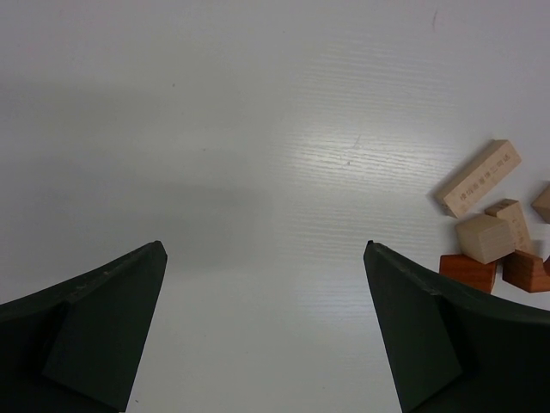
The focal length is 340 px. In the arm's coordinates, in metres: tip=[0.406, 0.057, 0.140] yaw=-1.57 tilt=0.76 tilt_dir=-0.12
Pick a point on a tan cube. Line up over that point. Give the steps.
Tan cube: pixel (485, 240)
Spot straight below the gripper: (250, 210)
Offset right in the image ≈ 0.195 m
Offset up in the image ≈ -0.026 m
Image right, in the arm's axes = (cos(yaw), sin(yaw)) = (cos(-1.57), sin(-1.57)) = (0.001, -1.000)
Image up, in the arm's axes = (-sin(yaw), cos(yaw)) = (1.000, 0.001)
Move = offset right × image right + offset up × image up = 0.195 × (0.001, -1.000) + (-0.026) × (1.000, 0.001) = (-0.026, -0.195) m
Target = tip + move = (0.406, 0.057) + (-0.026, -0.195) = (0.380, -0.138) m
Distance to move = √((-0.026)² + (-0.195)²) = 0.197 m
Lined up to begin with (within 0.02 m)? 0.197 ≥ 0.02, so no
